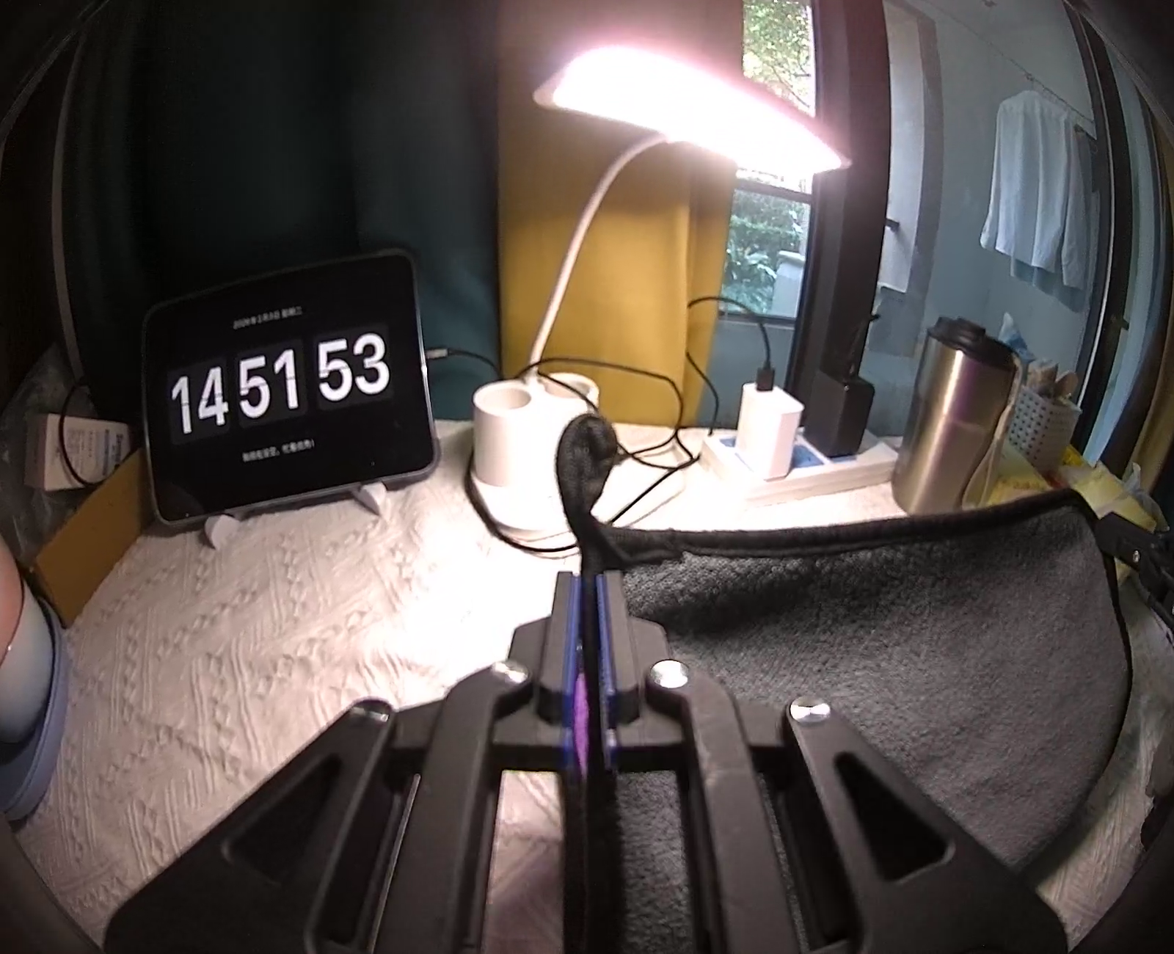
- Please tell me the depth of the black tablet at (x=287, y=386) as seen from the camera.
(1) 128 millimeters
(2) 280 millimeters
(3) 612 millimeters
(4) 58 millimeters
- 2
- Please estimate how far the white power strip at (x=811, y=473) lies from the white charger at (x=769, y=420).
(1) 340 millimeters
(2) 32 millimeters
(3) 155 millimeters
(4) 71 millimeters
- 4
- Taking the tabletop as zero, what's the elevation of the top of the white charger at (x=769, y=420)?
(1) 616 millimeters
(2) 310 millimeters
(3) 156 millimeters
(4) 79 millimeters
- 4
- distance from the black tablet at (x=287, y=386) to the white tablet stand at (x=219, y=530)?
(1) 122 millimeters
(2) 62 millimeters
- 1
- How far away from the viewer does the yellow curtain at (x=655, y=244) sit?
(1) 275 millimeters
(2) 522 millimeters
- 1
